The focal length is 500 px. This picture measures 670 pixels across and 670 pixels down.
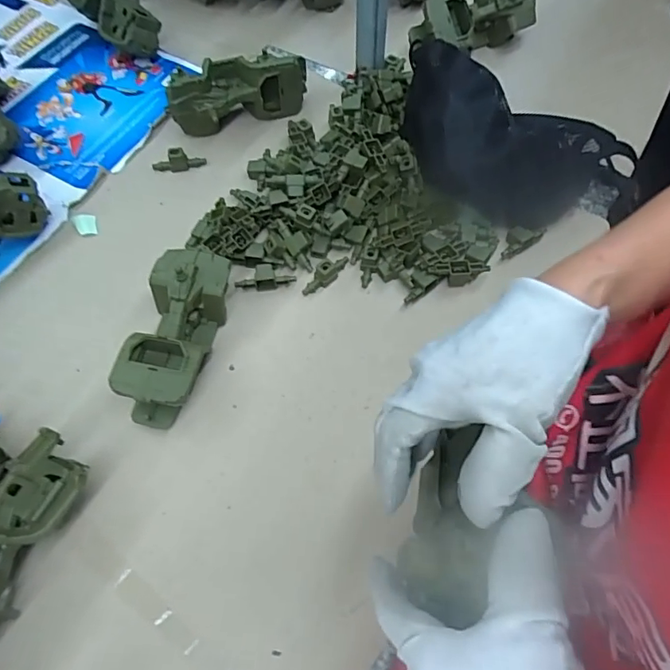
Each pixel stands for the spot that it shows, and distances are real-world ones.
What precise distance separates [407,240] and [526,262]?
5.59 inches

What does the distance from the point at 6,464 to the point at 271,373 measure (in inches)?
9.86

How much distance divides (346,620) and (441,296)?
0.341 metres

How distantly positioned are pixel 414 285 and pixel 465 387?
1.091ft

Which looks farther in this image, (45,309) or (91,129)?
(91,129)

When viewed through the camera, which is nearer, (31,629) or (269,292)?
(31,629)

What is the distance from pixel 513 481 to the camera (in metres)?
0.228

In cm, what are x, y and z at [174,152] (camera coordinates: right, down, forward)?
(-20.4, -23.2, 63.6)

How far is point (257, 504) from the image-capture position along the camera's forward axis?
475 millimetres

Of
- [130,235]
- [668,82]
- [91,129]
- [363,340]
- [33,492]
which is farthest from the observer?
[668,82]

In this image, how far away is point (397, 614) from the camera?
24.1 centimetres

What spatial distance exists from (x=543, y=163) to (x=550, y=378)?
0.444 m

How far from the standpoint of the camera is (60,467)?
1.421ft

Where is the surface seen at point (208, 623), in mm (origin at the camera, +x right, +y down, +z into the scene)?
(-109, 247, 429)

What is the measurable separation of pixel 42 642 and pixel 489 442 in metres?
0.424

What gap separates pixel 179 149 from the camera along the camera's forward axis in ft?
2.089

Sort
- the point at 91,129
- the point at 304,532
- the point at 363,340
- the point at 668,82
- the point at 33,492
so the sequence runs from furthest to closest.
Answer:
the point at 668,82, the point at 91,129, the point at 363,340, the point at 304,532, the point at 33,492

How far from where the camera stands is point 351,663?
41.6 cm

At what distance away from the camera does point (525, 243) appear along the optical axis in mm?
583

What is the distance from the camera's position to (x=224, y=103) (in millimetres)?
640

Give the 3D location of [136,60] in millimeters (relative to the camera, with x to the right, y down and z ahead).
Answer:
(-295, -409, 743)

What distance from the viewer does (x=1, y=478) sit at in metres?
0.422
